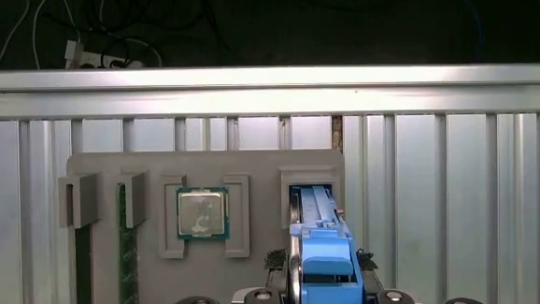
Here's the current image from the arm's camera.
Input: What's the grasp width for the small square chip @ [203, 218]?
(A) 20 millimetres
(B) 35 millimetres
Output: (B)
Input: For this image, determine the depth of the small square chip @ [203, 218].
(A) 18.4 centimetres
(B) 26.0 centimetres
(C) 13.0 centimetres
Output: (B)
